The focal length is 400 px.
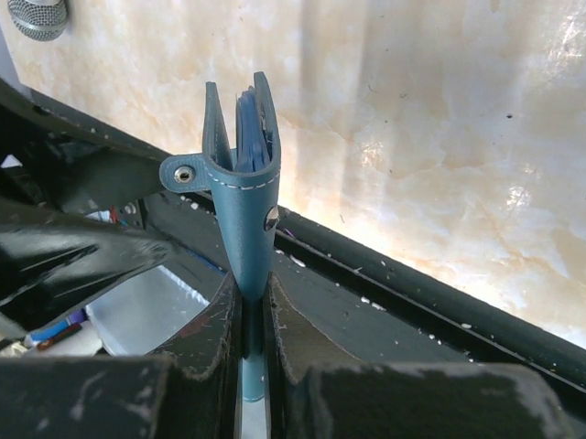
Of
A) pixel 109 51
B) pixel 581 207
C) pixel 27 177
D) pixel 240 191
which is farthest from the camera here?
pixel 109 51

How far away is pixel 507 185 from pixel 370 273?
0.361ft

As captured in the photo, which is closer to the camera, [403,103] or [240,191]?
[240,191]

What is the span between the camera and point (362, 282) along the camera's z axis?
0.271 m

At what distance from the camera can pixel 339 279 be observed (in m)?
0.278

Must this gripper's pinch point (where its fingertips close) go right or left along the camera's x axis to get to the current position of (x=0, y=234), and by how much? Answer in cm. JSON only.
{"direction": "left", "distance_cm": 10.4}

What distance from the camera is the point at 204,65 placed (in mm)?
279

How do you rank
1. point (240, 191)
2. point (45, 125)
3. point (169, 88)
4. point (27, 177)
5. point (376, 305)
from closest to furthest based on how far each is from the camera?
point (240, 191) → point (45, 125) → point (27, 177) → point (376, 305) → point (169, 88)

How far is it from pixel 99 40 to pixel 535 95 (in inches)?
14.58

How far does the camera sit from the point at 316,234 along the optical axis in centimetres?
28.2

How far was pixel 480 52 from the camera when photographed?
6.46 inches

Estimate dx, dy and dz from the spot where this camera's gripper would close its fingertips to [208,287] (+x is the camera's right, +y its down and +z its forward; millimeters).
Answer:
(-74, 49, 255)

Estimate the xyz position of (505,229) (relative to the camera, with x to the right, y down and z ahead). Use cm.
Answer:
(9.7, 0.4, 18.6)

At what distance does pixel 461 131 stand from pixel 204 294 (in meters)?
0.314

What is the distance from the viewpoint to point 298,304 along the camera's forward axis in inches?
12.42

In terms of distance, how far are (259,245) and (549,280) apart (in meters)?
0.146

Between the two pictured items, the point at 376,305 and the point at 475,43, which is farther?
the point at 376,305

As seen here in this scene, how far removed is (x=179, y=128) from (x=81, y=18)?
0.168 meters

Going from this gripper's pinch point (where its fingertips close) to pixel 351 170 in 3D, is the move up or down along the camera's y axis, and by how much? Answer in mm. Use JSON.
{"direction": "up", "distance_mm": 50}

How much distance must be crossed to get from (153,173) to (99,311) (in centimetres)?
70.1

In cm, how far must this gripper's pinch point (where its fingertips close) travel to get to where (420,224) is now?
10.7

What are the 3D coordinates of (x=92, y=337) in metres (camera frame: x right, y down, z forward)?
(-0.477, 0.282, 0.904)

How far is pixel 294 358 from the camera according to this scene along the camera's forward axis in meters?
0.071

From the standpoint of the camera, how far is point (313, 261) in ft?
0.958

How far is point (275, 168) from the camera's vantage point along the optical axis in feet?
0.314

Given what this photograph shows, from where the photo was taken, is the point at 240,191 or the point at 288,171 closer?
the point at 240,191

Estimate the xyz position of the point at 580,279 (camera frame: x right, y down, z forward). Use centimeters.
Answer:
(12.1, 2.5, 17.4)
